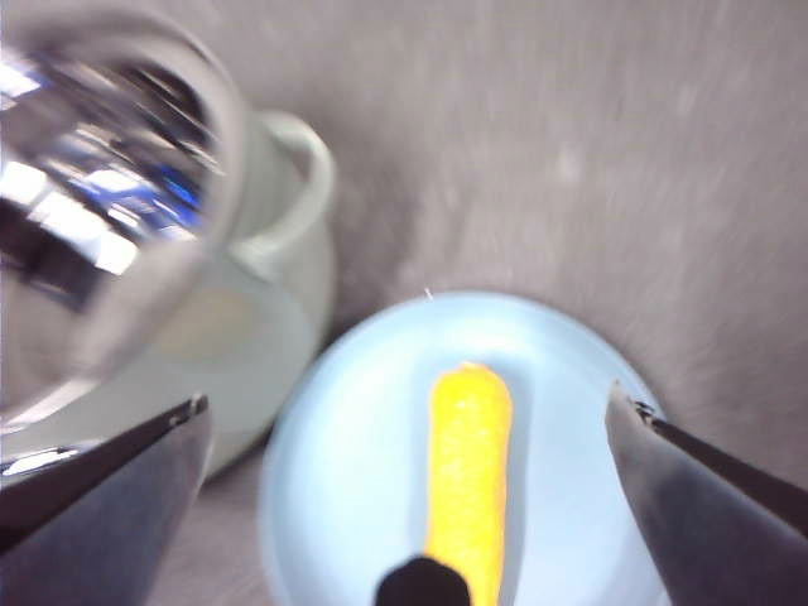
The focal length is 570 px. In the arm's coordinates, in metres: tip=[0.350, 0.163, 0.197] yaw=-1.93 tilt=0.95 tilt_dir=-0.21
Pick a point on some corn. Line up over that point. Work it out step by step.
Corn: pixel (470, 469)
Spot straight below the gripper: (473, 527)
Gap right in the image: about 0.000 m
Gap up in the image: about 0.025 m
Image right, in the arm's axes = (cos(yaw), sin(yaw)) = (cos(-1.93), sin(-1.93)) = (-0.352, -0.936)
Image up, in the arm's axes = (-sin(yaw), cos(yaw)) = (0.936, -0.352)
Move = gap right * image right + gap up * image up = 0.000 * (-0.352, -0.936) + 0.025 * (0.936, -0.352) = (0.023, -0.009) m
New position = tip + move = (0.350, 0.163) + (0.023, -0.009) = (0.373, 0.154) m
Length of the move = sqrt(0.023^2 + (-0.009)^2) = 0.025 m
Lined up before the move (within 0.02 m)? 0.025 >= 0.02, so no
